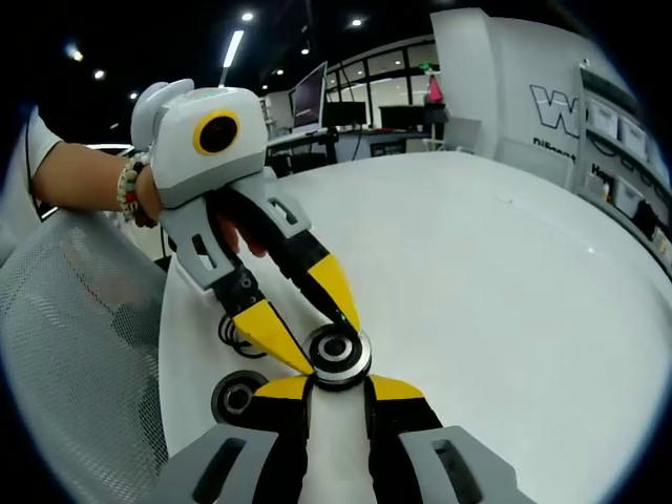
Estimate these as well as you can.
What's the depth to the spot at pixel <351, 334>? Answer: 12.9 centimeters
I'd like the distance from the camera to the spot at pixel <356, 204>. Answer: 34.8 centimeters
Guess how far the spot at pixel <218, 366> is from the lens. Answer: 13.4 centimeters
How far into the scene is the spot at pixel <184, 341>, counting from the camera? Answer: 15.2 centimeters
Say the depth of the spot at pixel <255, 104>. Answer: 9.3 centimeters
